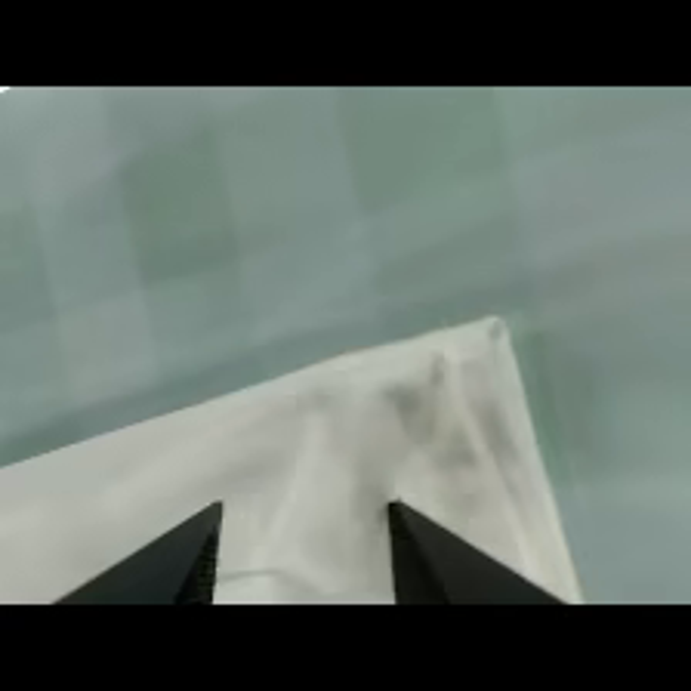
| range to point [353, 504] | 7.9 inches |
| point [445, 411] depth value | 7.3 inches |
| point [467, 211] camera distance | 7.3 inches |
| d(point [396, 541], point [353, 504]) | 0.8 inches |
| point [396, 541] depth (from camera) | 7.2 inches |
